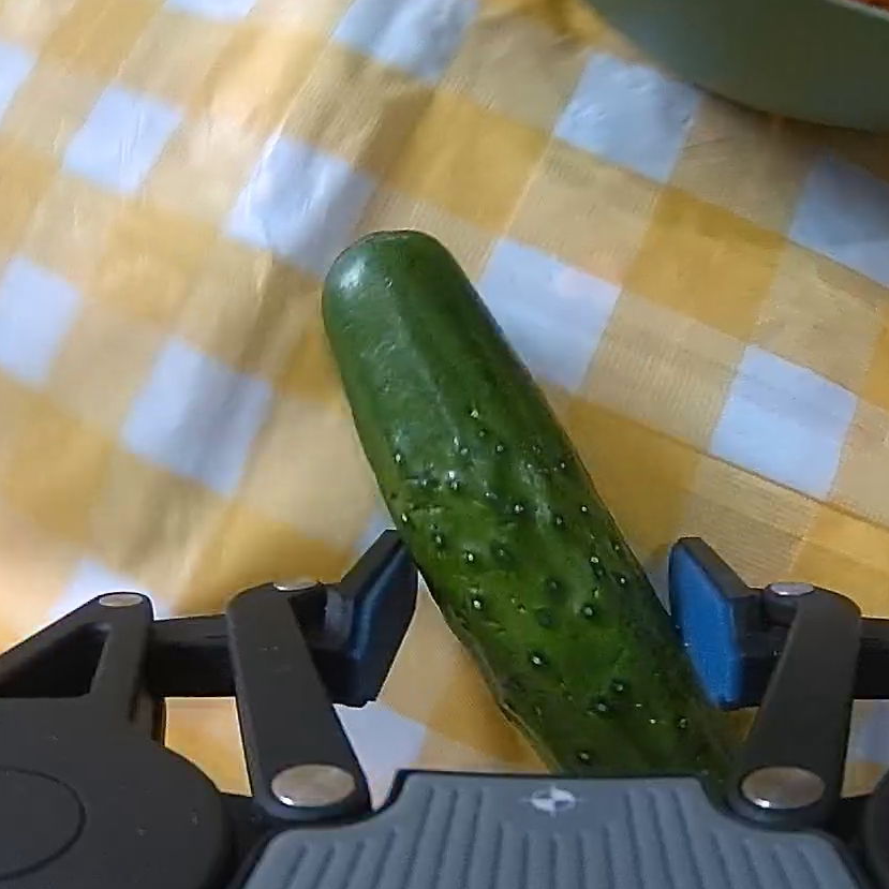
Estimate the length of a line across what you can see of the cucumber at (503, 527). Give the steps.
Actual size ≈ 3.3 cm
Opposite edges: (421, 574), (591, 478)
Apparent size = sqrt((591 - 421)^2 + (574 - 478)^2) = 195 px
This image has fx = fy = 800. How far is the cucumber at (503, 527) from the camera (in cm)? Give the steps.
Depth = focal length * actual size / apparent size = 800 * 3.3 / 195 = 13.5 cm
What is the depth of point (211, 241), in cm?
17.9
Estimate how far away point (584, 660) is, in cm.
12.0
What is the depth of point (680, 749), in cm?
11.8
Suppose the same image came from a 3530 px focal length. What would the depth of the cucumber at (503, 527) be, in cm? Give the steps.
Depth = focal length * actual size / apparent size = 3530 * 3.3 / 195 = 59.7 cm
